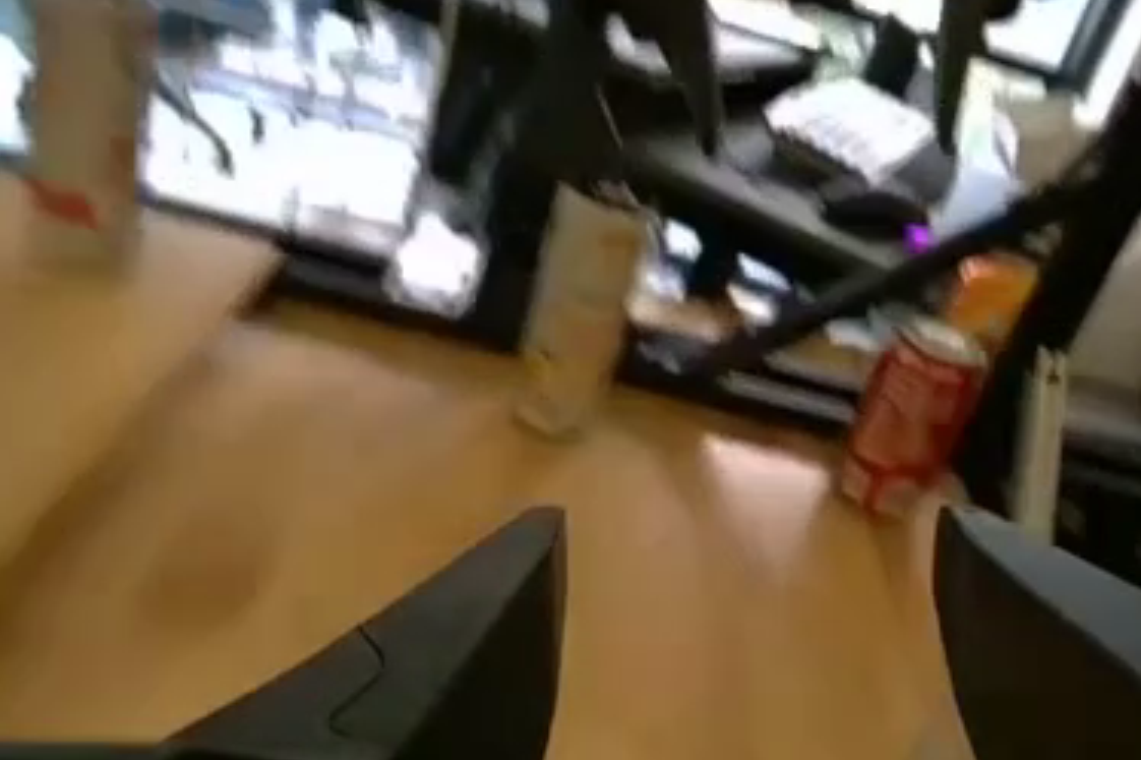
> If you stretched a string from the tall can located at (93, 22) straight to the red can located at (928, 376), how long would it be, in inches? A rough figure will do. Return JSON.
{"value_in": 19}
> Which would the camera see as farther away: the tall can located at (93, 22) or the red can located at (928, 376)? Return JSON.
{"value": "red can"}
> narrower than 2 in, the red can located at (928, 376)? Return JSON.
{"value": false}
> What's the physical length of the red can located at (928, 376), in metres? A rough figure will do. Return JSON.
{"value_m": 0.12}
